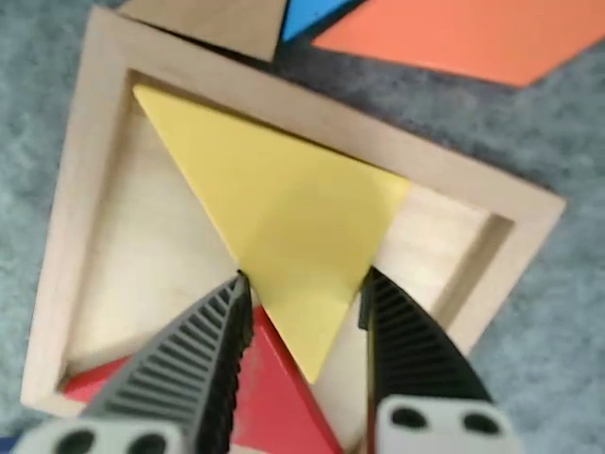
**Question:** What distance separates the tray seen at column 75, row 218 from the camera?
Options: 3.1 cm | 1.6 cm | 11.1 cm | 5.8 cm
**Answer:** 11.1 cm

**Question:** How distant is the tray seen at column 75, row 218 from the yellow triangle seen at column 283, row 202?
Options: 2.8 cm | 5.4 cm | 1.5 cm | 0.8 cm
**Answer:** 5.4 cm

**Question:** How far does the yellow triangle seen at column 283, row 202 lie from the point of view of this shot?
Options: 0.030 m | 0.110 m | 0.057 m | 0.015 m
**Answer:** 0.110 m

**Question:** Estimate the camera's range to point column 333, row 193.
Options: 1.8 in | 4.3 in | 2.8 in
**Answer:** 4.3 in

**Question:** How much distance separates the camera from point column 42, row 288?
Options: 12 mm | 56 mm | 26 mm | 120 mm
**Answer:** 120 mm

